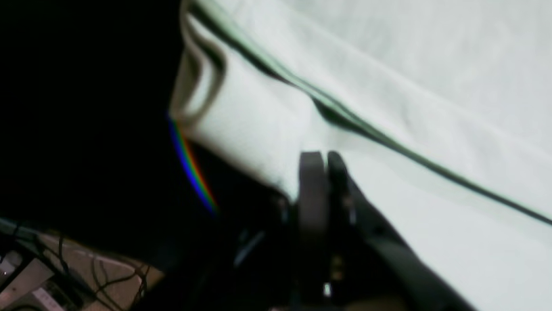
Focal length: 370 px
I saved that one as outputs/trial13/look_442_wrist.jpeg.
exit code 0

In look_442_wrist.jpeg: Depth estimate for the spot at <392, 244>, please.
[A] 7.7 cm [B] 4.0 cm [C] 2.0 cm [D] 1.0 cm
A

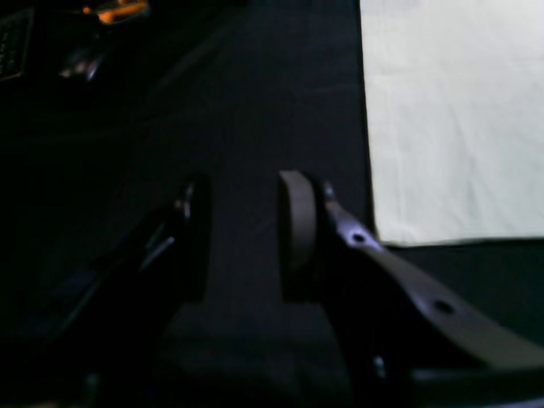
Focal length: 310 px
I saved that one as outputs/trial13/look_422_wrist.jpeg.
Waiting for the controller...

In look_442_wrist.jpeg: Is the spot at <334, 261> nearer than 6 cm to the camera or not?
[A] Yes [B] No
B

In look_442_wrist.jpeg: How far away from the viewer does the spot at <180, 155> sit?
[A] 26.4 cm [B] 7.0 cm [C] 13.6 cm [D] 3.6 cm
C

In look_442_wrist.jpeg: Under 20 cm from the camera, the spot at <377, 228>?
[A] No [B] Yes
B

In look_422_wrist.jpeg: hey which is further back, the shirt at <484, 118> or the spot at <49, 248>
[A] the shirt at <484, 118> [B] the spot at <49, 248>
B

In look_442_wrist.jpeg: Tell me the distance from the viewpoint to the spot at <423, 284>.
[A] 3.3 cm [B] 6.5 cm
B

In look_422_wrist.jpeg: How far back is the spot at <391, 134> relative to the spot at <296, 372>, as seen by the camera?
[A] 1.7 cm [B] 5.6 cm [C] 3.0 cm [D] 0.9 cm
B

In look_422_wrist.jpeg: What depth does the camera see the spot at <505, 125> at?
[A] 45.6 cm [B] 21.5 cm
B

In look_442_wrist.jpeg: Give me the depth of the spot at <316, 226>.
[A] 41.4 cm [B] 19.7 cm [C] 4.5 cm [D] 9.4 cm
D

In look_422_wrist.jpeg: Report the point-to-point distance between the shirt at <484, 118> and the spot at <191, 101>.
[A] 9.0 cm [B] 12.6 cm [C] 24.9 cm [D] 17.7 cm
C

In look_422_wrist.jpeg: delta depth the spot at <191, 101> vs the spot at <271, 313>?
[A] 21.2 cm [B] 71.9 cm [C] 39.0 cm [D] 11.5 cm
D

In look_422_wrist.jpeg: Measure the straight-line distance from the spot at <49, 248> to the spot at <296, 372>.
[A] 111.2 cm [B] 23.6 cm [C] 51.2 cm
B

